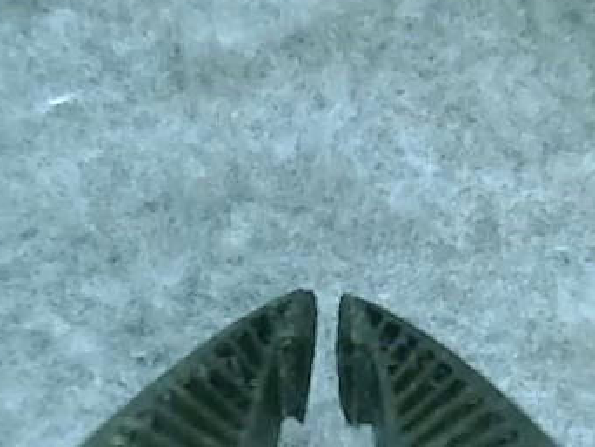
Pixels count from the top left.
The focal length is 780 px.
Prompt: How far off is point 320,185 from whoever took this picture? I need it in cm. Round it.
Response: 14 cm

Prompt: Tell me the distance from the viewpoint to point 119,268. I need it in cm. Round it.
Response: 14 cm

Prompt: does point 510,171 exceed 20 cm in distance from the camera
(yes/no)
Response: no

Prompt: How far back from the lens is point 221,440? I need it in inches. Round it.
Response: 4 in

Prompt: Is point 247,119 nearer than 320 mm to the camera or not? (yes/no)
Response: yes

